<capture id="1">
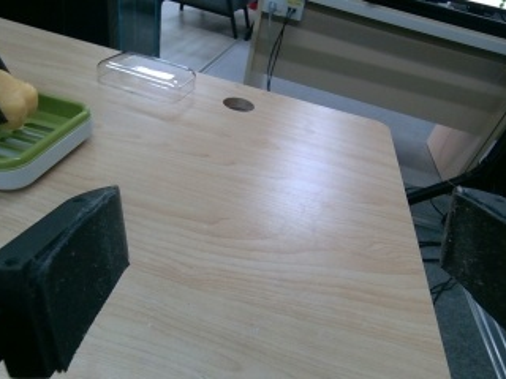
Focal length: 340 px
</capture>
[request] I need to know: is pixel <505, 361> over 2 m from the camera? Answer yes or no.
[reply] No.
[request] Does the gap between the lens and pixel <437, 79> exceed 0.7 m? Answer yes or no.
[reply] Yes.
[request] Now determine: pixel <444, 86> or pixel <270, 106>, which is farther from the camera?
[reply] Pixel <444, 86> is deeper.
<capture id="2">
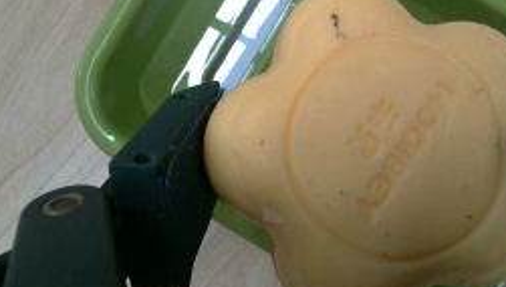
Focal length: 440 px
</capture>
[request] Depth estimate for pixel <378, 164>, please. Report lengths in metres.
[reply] I'd estimate 0.07 m.
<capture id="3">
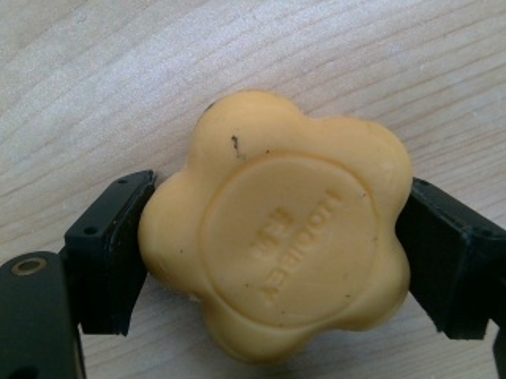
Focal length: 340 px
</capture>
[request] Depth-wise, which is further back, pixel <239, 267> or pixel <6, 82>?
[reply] Pixel <6, 82> sits farther back.
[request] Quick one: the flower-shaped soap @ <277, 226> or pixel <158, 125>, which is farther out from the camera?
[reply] Pixel <158, 125> is farther.
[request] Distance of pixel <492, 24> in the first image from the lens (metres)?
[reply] It's roughly 1.22 m from the lens.
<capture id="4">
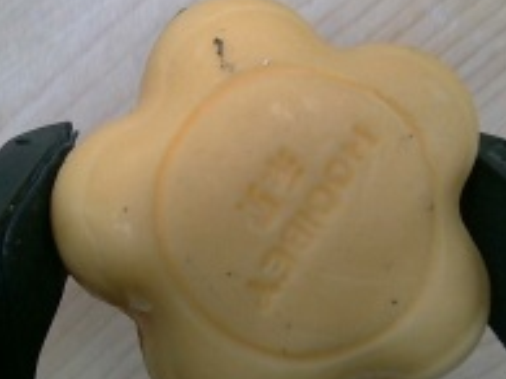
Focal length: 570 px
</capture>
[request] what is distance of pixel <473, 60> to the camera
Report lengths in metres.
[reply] I'd estimate 0.15 m.
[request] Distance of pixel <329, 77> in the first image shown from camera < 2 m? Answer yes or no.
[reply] Yes.
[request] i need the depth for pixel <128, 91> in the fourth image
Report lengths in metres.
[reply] I'd estimate 0.14 m.
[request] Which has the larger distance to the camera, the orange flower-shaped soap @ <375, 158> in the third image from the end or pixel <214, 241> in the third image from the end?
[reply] It's pixel <214, 241> in the third image from the end.
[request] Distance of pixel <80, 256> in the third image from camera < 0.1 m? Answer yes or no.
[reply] Yes.
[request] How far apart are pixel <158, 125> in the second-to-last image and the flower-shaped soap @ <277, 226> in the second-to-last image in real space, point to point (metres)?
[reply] Roughly 0.05 m in a straight line.
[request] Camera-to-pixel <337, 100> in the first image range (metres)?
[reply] Somewhere near 1.57 m.
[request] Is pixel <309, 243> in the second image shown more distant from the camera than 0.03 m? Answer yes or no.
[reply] Yes.
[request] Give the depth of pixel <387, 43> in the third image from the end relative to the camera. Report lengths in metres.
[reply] Maybe 0.07 m.
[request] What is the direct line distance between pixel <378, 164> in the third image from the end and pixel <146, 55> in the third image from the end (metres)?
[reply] roughly 0.09 m
